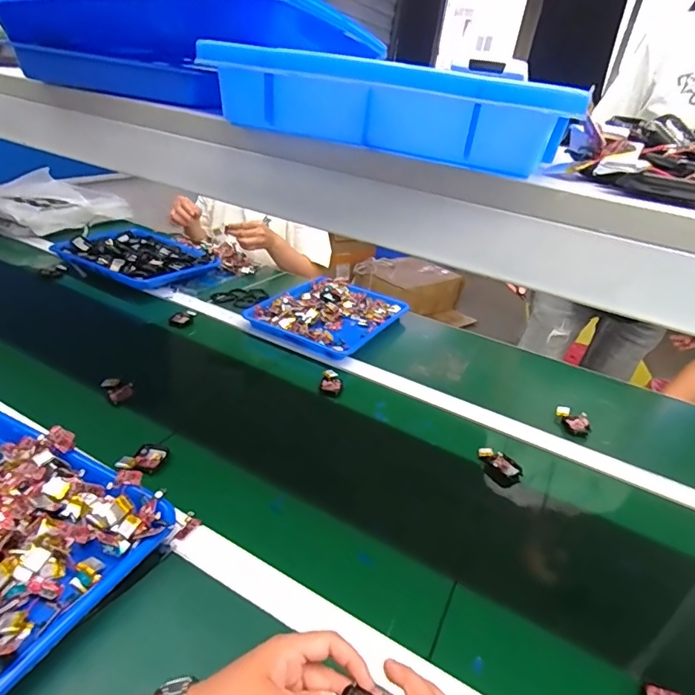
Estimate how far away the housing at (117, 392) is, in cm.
72.6
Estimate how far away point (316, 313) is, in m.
1.02
